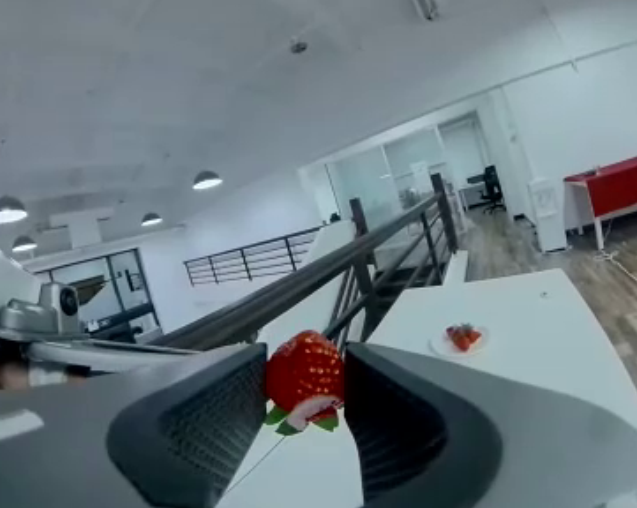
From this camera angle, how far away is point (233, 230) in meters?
5.21

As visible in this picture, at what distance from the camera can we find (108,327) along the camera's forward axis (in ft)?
17.52

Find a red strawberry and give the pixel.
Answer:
[306,376]

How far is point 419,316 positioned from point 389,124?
10.709 ft

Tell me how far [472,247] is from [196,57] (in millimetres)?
4540

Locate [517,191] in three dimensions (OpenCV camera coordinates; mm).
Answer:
(3481, -999, 3948)

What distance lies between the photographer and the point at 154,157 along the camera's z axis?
438.5cm

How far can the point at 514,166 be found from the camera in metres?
3.60

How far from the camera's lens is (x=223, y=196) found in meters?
5.24

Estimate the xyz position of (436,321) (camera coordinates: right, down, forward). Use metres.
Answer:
(0.326, 0.193, 0.708)

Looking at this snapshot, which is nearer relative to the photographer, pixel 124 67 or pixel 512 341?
pixel 512 341

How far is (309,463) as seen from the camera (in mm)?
387

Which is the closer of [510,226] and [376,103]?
[376,103]

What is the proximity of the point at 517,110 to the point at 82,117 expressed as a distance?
18.503ft

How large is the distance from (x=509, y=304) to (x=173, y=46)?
3575mm

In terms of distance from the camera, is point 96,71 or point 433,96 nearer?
point 96,71

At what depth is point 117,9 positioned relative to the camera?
1.44m

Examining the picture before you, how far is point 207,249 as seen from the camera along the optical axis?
5.57 meters

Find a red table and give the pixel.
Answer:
[629,182]
